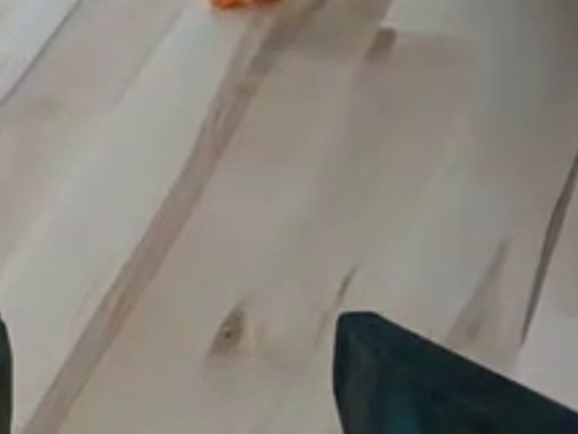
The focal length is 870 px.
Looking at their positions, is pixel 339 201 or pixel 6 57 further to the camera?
pixel 6 57

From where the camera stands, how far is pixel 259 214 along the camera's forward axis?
1.048ft

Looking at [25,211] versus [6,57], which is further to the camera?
[6,57]

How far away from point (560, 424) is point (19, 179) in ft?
0.962

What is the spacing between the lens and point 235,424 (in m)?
0.270

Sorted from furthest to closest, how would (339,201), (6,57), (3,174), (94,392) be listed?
(6,57) → (3,174) → (339,201) → (94,392)

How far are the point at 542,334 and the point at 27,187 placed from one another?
0.193 m

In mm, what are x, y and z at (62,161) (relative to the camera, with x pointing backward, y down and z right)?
(-344, -23, -93)

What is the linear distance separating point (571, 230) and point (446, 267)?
0.136 feet

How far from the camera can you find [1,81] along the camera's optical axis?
0.379 m

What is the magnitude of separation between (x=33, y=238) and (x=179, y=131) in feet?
0.242

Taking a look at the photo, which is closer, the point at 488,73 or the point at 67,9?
the point at 488,73

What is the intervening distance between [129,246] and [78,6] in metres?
0.151

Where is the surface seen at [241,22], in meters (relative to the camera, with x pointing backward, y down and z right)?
(-0.386, -0.086, -0.022)

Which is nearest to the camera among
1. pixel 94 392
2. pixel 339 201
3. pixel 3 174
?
pixel 94 392

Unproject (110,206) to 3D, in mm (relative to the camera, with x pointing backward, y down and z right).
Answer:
(-328, -4, -69)

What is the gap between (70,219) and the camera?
32.5cm

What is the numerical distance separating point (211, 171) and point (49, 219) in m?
0.066

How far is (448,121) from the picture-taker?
0.338m

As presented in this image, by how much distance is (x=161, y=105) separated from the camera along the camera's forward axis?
359 millimetres

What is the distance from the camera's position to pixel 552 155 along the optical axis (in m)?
0.324

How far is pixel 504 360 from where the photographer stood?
27.7 cm

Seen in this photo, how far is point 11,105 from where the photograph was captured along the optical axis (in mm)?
368
